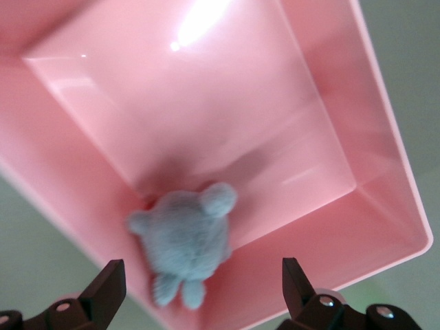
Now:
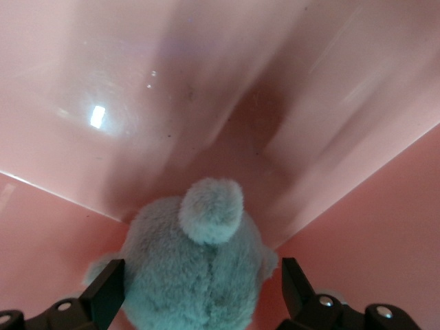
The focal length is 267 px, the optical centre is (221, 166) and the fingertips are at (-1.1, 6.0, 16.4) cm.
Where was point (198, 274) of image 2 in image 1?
[199, 230]
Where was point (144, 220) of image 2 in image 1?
[174, 196]
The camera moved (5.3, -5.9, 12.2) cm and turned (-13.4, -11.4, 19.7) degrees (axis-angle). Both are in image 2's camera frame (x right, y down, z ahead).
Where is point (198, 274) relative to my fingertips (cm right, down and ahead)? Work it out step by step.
Same point in image 1: (199, 230)
Lens distortion: small
Without the rotation = (199, 230) rotated by (13.4, 11.4, -19.7) degrees = (263, 162)
Disparity in y = 162 − 274 = -112 px
Pixels from centre = 162 − 166 = -4 px
Depth = (focal length × move down − pixels from centre × move ahead) ÷ disparity = (267 × (-5.9) − (-4) × 12.2) ÷ (-112) = (-1575.3 − (-48.8)) ÷ (-112) = -1526.5 ÷ (-112) = 13.6 cm
Right of the camera = (x − centre x) × depth ÷ focal length = (198 − 221) × 13.6 ÷ 267 = -1.2 cm
Down from the camera = (y − centre y) × depth ÷ focal length = (274 − 166) × 13.6 ÷ 267 = 5.5 cm
Offset = (right, down, depth) − fingertips = (-1.2, 5.5, 13.6) − (-1.1, 6.0, 16.4) = (-0.1, -0.5, -2.8) cm
Is that point where the fingertips would close? maybe
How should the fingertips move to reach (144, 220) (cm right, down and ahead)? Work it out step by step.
Same point in image 1: (174, 196)
Lens distortion: small
Without the rotation = (174, 196) rotated by (13.4, 11.4, -19.7) degrees = (229, 139)
Disparity in x = 229 − 144 = 85 px
Pixels from centre = 229 − 221 = 8 px
Depth = (focal length × move right − pixels from centre × move ahead) ÷ disparity = (267 × 5.3 − 8 × 12.2) ÷ 85 = (1415.1 − 97.6) ÷ 85 = 1317.5 ÷ 85 = 15.5 cm
Right of the camera = (x − centre x) × depth ÷ focal length = (144 − 221) × 15.5 ÷ 267 = -4.5 cm
Down from the camera = (y − centre y) × depth ÷ focal length = (220 − 166) × 15.5 ÷ 267 = 3.1 cm
Offset = (right, down, depth) − fingertips = (-4.5, 3.1, 15.5) − (-1.1, 6.0, 16.4) = (-3.4, -2.9, -0.9) cm
Is that point where the fingertips would close? no
